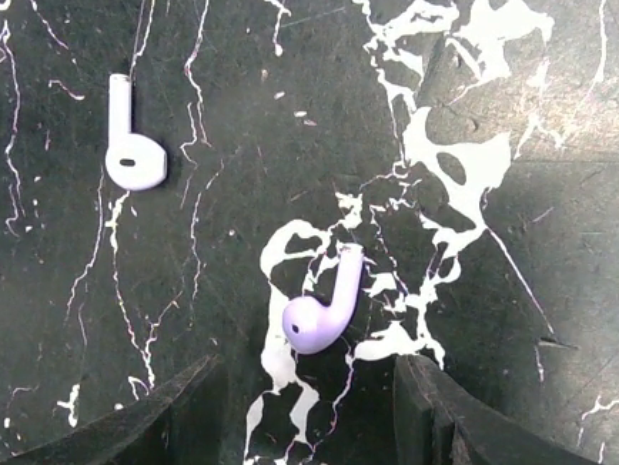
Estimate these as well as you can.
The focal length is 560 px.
| the white earbud at pixel 134,160 L/R of the fingertips | Left. |
| remaining stroke from fingertips to the white earbud at pixel 134,160 | 2 inches. |
| distance camera to the purple earbud at pixel 313,324 | 6 inches. |
